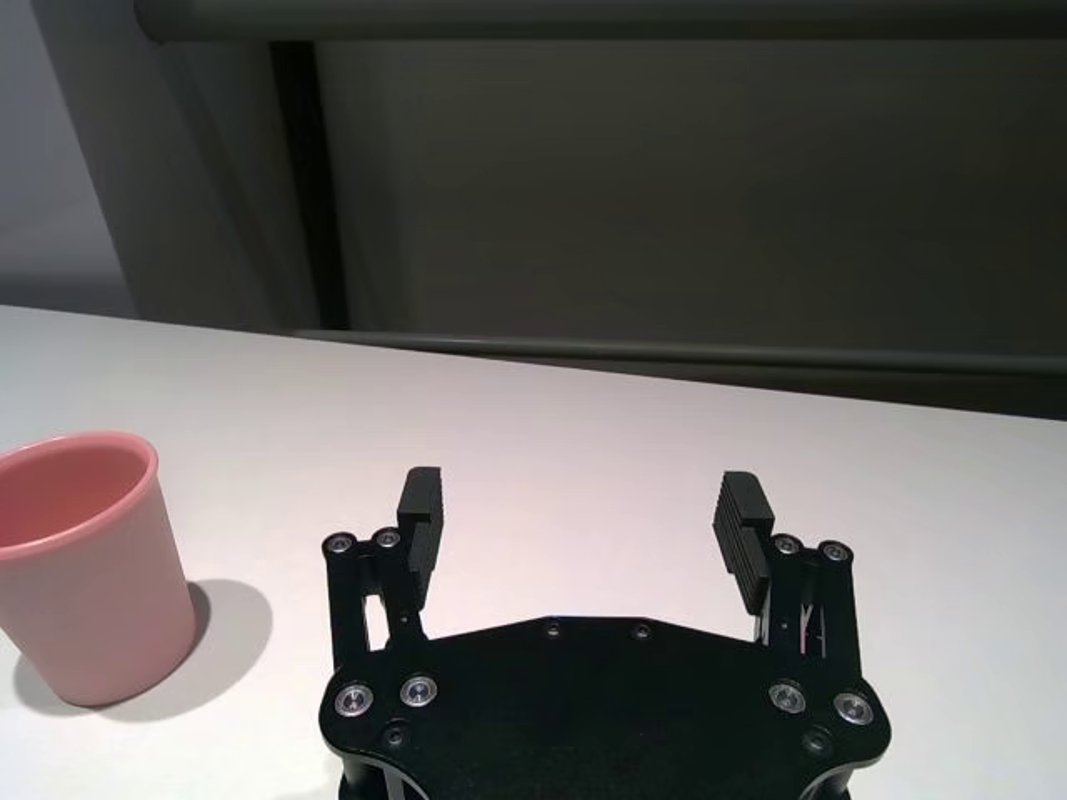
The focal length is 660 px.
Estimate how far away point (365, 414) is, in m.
0.42
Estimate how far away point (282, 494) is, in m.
0.35
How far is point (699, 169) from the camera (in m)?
0.84
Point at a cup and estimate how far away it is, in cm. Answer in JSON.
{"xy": [80, 562], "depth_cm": 20.4}
